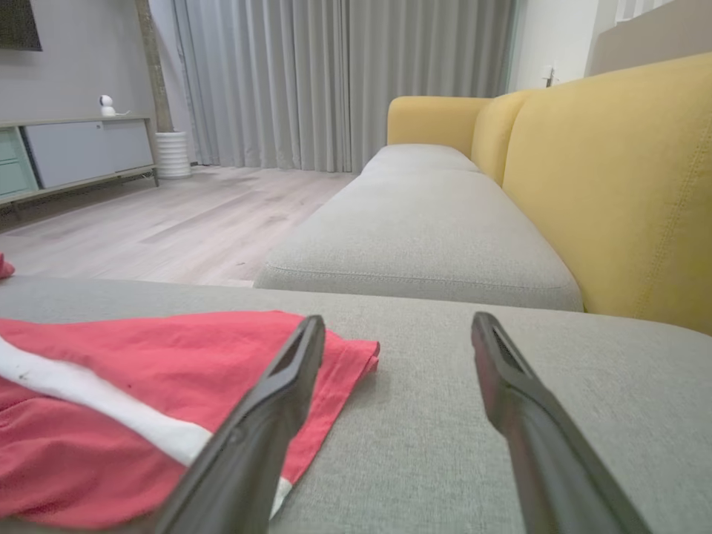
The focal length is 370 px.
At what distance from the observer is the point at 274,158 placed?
387.7 cm

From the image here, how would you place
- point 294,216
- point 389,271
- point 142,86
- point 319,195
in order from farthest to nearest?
point 142,86, point 319,195, point 294,216, point 389,271

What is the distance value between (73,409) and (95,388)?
1.5 cm

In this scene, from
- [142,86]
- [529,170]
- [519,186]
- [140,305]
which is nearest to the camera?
[140,305]

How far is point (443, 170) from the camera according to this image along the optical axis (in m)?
1.375

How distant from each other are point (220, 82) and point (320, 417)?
13.513ft

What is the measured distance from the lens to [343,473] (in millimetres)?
198

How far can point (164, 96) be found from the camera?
3.173m

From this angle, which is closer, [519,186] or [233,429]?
[233,429]

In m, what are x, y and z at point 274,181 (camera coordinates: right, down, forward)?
(-0.685, -0.719, 3.238)

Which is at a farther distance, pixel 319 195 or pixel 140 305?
pixel 319 195

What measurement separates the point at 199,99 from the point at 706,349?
14.037 ft

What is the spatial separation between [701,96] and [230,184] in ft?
10.017

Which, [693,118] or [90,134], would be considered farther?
[90,134]

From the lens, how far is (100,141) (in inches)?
95.60

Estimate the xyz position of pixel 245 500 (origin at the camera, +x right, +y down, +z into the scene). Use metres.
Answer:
(-0.019, 0.039, 0.059)

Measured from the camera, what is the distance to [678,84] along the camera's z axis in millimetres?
460

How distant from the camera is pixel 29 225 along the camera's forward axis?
6.681ft

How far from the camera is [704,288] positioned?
43.8 centimetres

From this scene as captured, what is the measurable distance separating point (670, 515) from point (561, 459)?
0.658ft

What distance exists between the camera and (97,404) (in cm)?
20.0

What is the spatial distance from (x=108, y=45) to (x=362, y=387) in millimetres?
3577

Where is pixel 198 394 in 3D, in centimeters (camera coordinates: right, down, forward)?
(-9.1, 7.4, 21.5)
